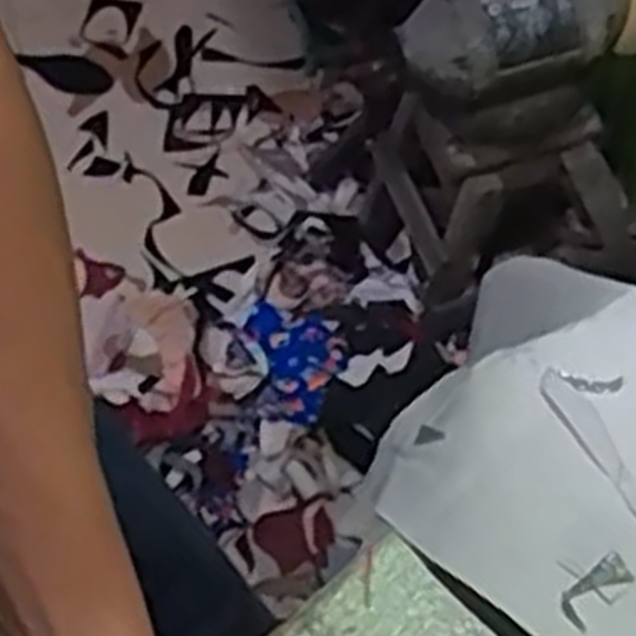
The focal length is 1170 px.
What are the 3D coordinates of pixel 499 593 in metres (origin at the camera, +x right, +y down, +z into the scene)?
(0.088, 0.132, 0.575)

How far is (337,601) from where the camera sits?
0.60 m

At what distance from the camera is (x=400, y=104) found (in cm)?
150.6

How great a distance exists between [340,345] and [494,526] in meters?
0.99

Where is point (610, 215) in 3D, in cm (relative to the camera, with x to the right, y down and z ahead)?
(36.2, -12.8, 143.9)

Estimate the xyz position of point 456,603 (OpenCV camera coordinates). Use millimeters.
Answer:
(70, 143, 600)

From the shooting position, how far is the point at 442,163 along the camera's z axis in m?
1.38

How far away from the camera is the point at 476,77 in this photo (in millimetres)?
1167

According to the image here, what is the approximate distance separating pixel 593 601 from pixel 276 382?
0.99 metres

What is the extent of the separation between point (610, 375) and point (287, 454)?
0.86 metres

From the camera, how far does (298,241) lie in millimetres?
1675

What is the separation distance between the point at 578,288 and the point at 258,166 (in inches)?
40.23

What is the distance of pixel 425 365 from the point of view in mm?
1556

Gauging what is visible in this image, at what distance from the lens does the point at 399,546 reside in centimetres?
61.5

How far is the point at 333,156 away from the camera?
1758 millimetres

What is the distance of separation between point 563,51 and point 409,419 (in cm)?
64.1

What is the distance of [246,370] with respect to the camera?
155.8 centimetres
